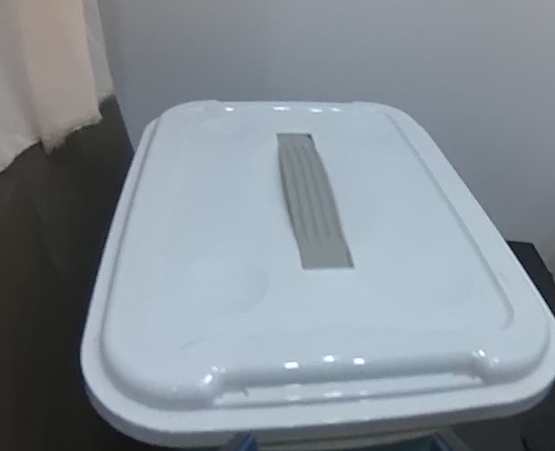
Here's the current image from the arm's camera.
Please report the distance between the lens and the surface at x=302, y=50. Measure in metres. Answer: Looks like 0.421 m.
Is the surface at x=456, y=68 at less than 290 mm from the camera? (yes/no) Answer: No
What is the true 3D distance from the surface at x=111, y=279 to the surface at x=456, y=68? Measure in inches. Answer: About 14.6 in.
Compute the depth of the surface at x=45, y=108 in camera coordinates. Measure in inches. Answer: Roughly 12.8 in.
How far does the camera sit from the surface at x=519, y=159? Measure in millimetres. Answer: That's 498 mm.
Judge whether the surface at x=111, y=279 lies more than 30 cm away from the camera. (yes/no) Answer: No
